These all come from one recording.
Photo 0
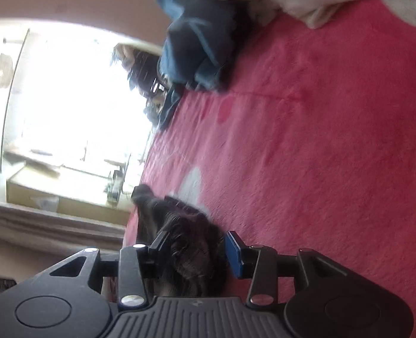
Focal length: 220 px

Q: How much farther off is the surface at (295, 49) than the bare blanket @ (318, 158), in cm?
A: Around 4.9 centimetres
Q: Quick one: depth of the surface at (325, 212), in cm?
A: Around 12.1 centimetres
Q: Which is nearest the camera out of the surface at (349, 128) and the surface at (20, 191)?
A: The surface at (349, 128)
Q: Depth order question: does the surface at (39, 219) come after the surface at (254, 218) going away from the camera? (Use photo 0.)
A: Yes
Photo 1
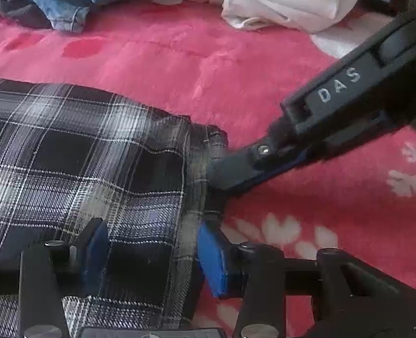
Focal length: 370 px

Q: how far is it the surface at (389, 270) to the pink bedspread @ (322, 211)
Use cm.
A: Around 5.4 centimetres
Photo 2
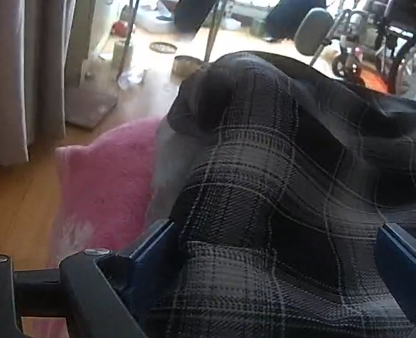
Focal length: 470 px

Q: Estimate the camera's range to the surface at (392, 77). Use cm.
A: Around 179.2 centimetres
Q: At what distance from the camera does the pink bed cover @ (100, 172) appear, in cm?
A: Around 37.6 centimetres
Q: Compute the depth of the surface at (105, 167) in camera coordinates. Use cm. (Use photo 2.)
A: Around 37.9 centimetres
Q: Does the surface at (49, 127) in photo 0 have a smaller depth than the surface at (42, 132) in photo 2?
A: No
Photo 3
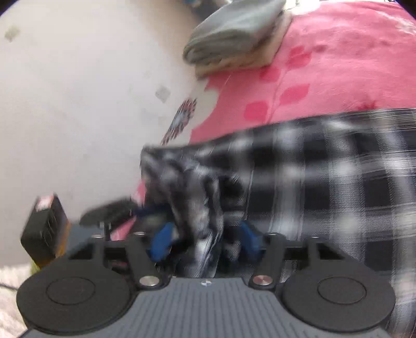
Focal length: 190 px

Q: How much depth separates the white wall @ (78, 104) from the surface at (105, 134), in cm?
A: Around 14.6 centimetres
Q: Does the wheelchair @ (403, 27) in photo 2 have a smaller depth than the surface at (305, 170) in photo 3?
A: No
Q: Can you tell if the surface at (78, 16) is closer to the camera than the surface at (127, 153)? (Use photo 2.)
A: No
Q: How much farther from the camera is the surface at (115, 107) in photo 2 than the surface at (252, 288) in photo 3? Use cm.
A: 153.7 centimetres
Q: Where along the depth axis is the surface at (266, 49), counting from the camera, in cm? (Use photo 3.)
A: Around 27.8 centimetres
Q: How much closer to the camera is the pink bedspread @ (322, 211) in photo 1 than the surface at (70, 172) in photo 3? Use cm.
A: 61.5 centimetres
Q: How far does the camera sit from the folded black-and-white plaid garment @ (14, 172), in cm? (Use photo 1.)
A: Around 16.4 centimetres
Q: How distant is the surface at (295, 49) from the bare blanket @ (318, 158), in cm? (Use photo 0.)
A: Around 12.3 centimetres
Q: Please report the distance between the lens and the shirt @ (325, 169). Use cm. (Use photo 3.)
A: Around 16.4 centimetres
